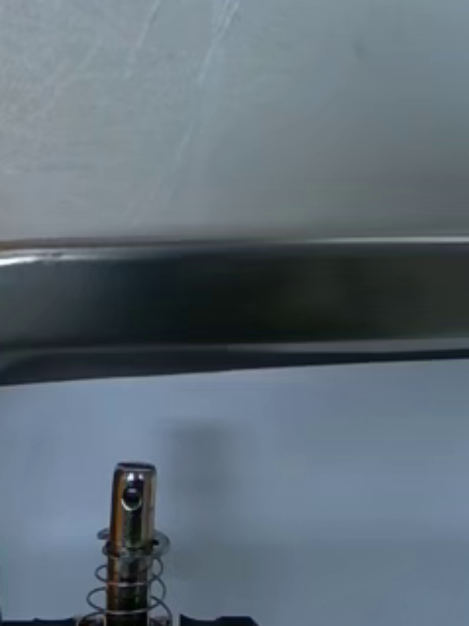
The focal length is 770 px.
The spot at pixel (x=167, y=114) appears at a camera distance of 0.111 m.
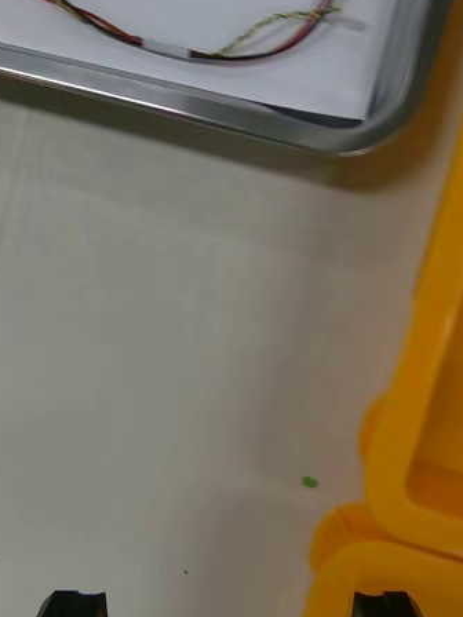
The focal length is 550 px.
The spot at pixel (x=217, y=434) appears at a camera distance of 0.275 m.
